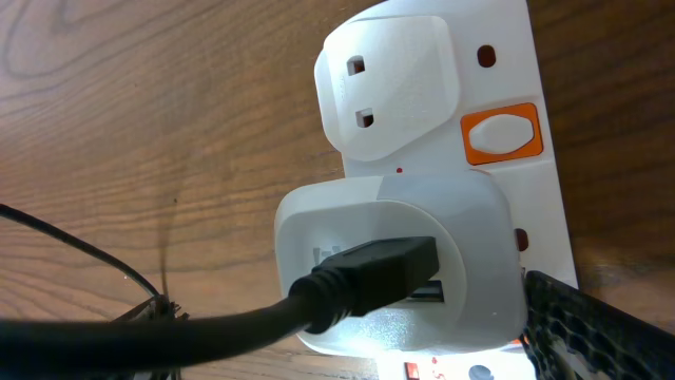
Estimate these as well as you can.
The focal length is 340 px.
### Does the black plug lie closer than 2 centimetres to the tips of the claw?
No.

